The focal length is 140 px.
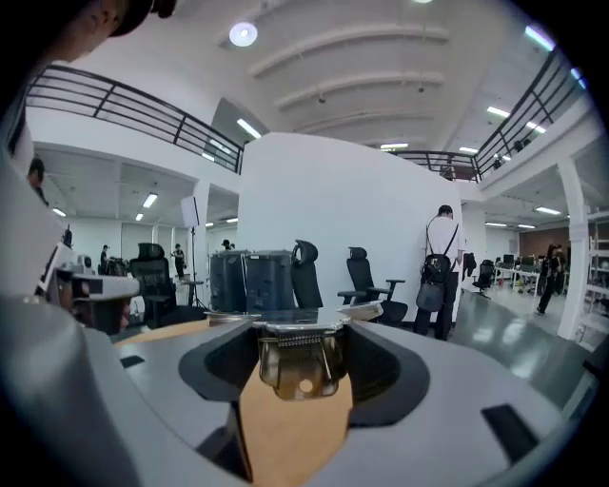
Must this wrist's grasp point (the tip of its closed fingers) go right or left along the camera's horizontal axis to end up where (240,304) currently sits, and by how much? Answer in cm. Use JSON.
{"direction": "left", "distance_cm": 100.1}

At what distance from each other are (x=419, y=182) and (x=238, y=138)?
5780mm

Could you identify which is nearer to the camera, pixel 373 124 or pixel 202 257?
pixel 202 257

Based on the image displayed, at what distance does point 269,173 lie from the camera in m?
2.719

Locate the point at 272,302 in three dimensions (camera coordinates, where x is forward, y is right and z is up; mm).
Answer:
(1747, -365, -690)

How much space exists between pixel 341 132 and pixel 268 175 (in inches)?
205.18

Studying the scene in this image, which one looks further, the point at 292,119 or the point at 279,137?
the point at 292,119

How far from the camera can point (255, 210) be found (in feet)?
9.338

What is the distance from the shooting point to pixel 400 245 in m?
1.822

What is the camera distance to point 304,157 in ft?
7.929

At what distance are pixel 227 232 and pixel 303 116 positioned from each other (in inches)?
230.54

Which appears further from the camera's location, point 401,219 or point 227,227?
point 227,227

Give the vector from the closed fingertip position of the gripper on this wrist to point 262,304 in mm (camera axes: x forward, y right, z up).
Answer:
(1681, -508, -686)

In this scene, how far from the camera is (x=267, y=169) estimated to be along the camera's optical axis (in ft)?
9.006

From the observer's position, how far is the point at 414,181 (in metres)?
1.737

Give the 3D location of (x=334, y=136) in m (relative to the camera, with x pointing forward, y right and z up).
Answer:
(5.650, 1.538, 5.231)

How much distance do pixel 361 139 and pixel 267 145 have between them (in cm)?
548.3

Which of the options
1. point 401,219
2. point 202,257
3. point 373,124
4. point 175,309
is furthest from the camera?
point 373,124

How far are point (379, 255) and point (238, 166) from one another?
3.637 metres

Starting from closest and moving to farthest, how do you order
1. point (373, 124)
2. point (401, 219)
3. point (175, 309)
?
point (175, 309) < point (401, 219) < point (373, 124)

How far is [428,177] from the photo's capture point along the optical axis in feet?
5.407

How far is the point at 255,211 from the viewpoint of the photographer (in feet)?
9.336

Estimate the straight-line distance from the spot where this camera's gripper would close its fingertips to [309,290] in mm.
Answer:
884

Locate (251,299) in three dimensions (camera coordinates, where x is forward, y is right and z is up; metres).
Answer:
(1.862, -0.681, -0.694)

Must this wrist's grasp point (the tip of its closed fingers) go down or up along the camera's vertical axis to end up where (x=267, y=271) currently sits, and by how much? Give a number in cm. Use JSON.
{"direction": "down", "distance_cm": 23.5}

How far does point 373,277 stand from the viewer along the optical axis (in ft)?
6.350

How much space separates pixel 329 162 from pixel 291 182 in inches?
30.10
